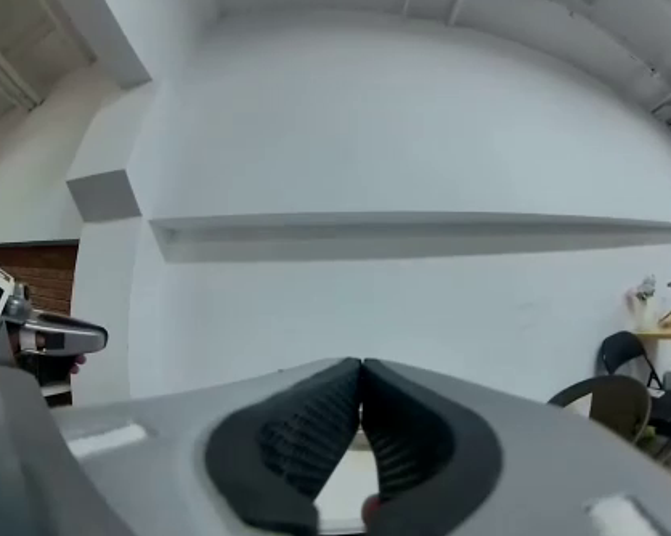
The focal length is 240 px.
Question: What's the z-distance of pixel (588, 265) from the camera?
A) 1.516 m B) 3.435 m C) 1.007 m D) 2.282 m
Answer: C) 1.007 m

Question: If I'm looking through this camera, how far away is pixel (349, 117)?
A) 0.979 m B) 1.965 m
Answer: A) 0.979 m

Question: Give me the depth of pixel (376, 222).
A) 0.204 m B) 1.015 m C) 0.349 m D) 0.595 m
Answer: B) 1.015 m

Question: Does pixel (268, 64) lie beyond 2 m of the camera?
A) Yes B) No
Answer: B) No

Question: Tell me the distance from the viewpoint to pixel (309, 151).
A) 0.947 m B) 1.515 m C) 2.422 m
Answer: A) 0.947 m

